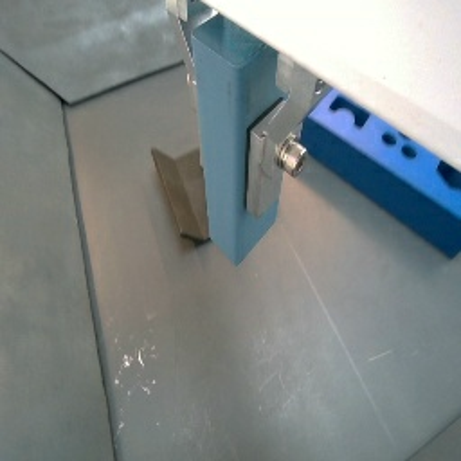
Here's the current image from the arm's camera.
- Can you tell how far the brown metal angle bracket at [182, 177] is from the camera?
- 0.412 m
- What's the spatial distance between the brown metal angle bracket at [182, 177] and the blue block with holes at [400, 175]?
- 0.286 m
